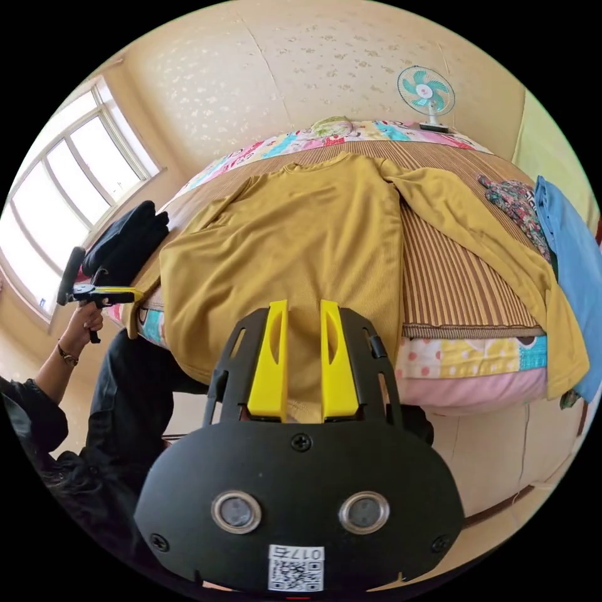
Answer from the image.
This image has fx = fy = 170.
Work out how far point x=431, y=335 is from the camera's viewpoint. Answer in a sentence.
That's 0.157 m.
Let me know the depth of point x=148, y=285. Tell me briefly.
Somewhere near 0.385 m.
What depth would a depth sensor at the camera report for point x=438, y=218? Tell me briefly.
Looks like 0.215 m.
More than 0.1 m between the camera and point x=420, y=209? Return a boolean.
True
